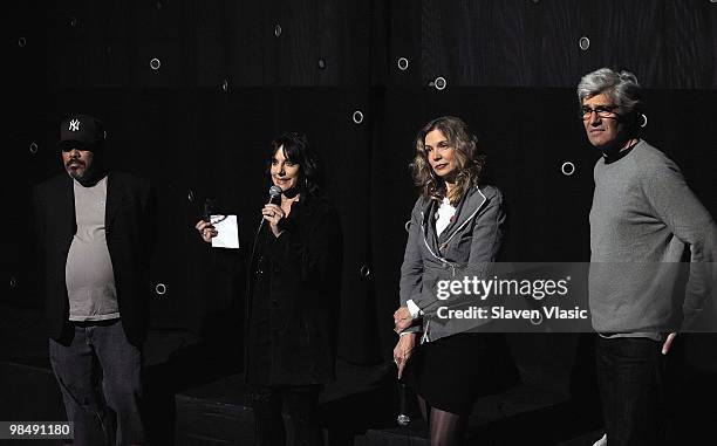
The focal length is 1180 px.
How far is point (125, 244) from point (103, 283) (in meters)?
0.21

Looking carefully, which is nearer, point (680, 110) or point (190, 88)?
point (680, 110)

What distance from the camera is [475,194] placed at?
4.59 metres

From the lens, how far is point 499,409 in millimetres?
6082

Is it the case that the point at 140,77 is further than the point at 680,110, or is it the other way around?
the point at 140,77

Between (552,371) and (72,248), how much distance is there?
2.66 meters

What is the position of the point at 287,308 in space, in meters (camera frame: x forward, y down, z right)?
(4.99, 0.36, -0.30)

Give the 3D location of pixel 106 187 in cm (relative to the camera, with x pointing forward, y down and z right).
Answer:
(544, -16, -116)

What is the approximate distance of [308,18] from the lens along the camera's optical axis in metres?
6.99

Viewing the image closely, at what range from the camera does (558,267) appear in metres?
6.34

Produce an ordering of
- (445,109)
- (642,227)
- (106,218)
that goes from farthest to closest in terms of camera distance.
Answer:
1. (445,109)
2. (106,218)
3. (642,227)

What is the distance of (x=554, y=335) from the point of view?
21.0 ft

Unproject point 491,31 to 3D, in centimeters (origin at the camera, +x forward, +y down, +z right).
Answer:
(641, -104, 72)

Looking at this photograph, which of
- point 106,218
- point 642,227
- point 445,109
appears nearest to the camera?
point 642,227

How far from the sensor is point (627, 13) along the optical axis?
6074mm

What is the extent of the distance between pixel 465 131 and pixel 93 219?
1.85 m

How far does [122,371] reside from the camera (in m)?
5.41

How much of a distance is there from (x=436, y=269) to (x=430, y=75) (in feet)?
7.34

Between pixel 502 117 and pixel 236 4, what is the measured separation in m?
1.89

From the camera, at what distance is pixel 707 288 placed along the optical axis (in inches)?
158

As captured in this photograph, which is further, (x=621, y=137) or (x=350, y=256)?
(x=350, y=256)

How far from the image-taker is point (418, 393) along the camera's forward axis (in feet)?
15.3

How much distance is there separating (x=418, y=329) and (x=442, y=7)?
2.47m
